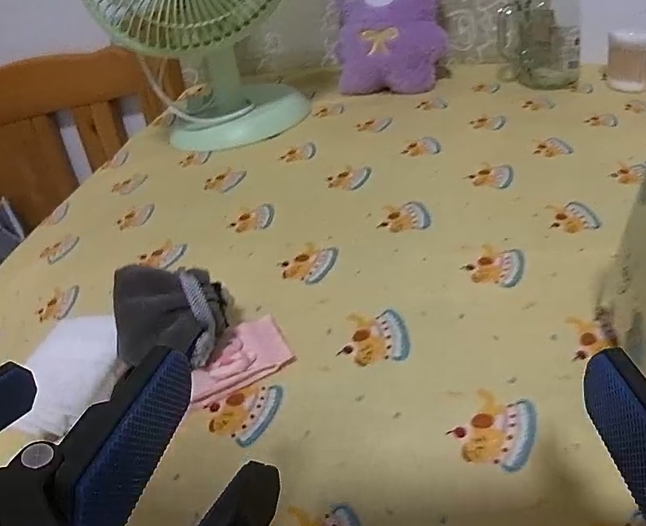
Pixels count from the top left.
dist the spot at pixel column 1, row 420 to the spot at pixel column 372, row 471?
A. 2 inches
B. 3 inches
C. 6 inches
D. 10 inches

C. 6 inches

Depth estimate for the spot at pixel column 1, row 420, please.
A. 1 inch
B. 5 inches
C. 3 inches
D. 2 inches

B. 5 inches

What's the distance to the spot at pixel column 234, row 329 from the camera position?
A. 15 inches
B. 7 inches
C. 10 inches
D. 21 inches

C. 10 inches

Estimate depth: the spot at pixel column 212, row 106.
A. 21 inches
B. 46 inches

A. 21 inches

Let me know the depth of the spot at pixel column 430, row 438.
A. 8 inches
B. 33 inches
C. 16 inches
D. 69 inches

A. 8 inches

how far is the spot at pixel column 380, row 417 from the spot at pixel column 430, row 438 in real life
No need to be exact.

1 inch

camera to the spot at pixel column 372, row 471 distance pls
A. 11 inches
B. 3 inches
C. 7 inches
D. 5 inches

C. 7 inches

